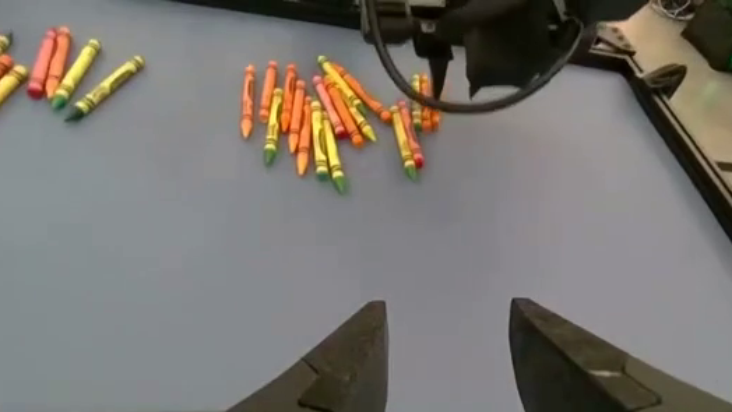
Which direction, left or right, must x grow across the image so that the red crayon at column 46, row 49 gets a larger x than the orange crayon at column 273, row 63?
Left.
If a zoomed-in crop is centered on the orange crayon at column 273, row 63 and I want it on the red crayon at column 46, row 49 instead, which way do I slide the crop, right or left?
Left.
